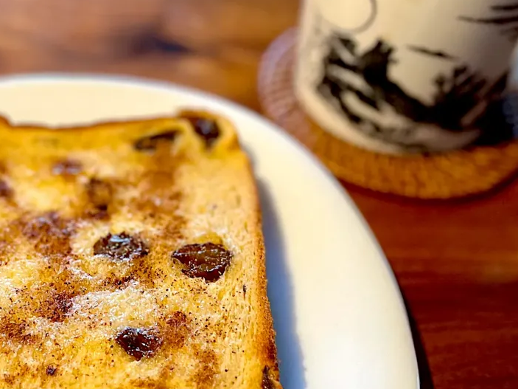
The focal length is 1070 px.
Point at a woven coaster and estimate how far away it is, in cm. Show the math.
Pixel: (402, 168)
Edges: (263, 106), (517, 170)
Size in the image = sqrt((517 - 263)^2 + (170 - 106)^2) = 262 px
Actual size ≈ 9.1 cm
Depth = focal length * actual size / size in the image = 1070 * 9.1 / 262 = 37.2 cm
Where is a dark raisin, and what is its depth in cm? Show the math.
Pixel: (203, 260)
Edges: (173, 257), (229, 263)
Size in the image = sqrt((229 - 173)^2 + (263 - 257)^2) = 56 px
Actual size ≈ 1.6 cm
Depth = focal length * actual size / size in the image = 1070 * 1.6 / 56 = 30.6 cm
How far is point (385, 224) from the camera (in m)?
0.35
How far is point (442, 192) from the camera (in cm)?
35.9
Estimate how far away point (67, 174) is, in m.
0.33
